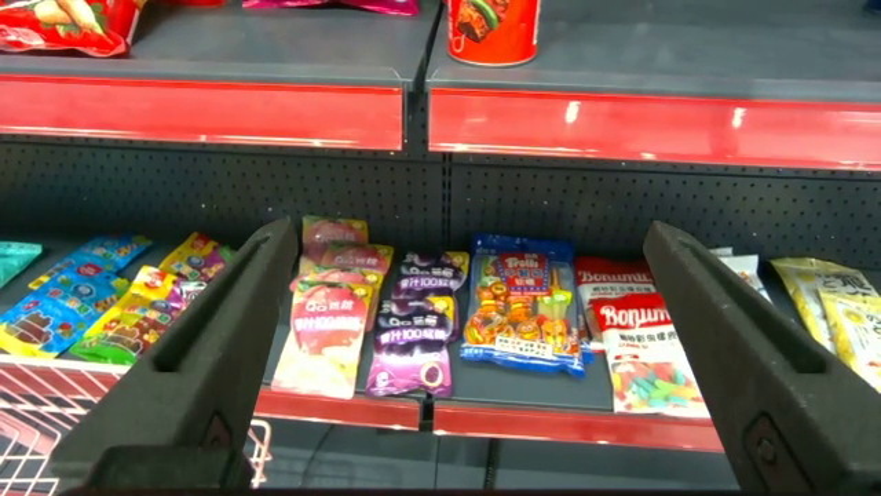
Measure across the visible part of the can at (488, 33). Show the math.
True size ≈ 6.1 cm
Edge pixels: (449, 33), (537, 33)
Size in pixels = 537 − 449 = 88 px
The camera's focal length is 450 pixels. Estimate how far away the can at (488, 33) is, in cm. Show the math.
Distance from the camera = focal length × true size / size in pixels = 450 × 6.1 / 88 = 31.2 cm
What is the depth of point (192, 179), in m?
0.72
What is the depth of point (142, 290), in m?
0.69
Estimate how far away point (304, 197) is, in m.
0.73
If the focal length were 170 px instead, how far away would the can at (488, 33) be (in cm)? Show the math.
Distance from the camera = focal length × true size / size in pixels = 170 × 6.1 / 88 = 11.8 cm
